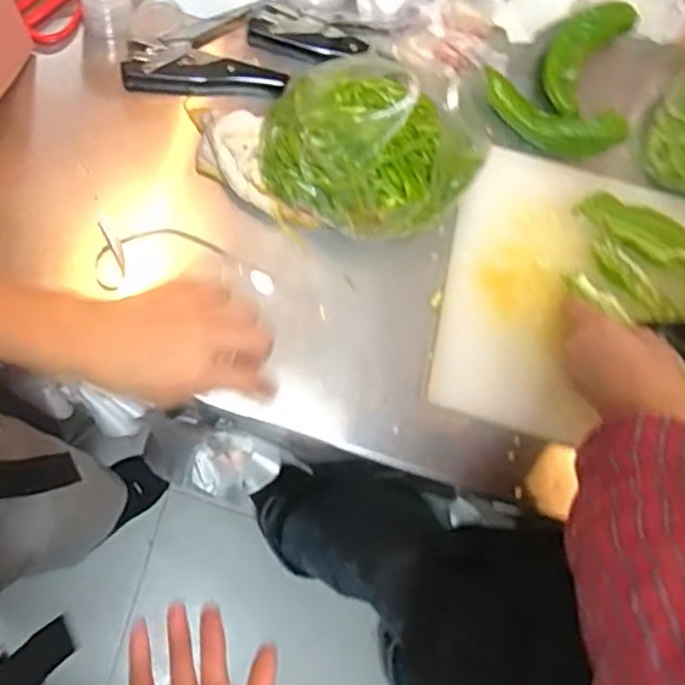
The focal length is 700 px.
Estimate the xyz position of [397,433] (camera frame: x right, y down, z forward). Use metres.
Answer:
(0.041, 0.073, 0.679)

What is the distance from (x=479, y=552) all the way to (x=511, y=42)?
0.525m

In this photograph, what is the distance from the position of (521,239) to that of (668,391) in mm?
176

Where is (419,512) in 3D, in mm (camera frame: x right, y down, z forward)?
(82, 201, 987)

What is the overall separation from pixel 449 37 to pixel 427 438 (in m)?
0.393

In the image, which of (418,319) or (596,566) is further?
(418,319)

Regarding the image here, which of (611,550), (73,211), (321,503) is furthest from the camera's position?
(321,503)

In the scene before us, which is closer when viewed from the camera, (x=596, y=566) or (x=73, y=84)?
(x=596, y=566)

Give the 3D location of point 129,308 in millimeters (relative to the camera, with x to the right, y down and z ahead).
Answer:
(-128, -20, 409)

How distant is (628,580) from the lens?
47.1 cm

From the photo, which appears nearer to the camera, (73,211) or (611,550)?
(611,550)

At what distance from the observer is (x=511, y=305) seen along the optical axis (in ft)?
2.309

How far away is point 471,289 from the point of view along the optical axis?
69.9cm

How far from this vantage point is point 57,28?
653 millimetres

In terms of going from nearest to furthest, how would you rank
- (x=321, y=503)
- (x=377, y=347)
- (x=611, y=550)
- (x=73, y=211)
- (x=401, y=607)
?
(x=611, y=550)
(x=73, y=211)
(x=377, y=347)
(x=401, y=607)
(x=321, y=503)

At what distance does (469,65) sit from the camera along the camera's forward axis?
2.449 ft

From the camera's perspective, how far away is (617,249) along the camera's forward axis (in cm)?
74.1

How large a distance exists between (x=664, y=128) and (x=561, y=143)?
114 mm

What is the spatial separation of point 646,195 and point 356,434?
0.368 metres

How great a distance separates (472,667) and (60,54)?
67.7cm

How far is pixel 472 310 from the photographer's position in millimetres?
697

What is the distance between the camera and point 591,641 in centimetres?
48.0

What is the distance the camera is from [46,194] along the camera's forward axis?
625mm
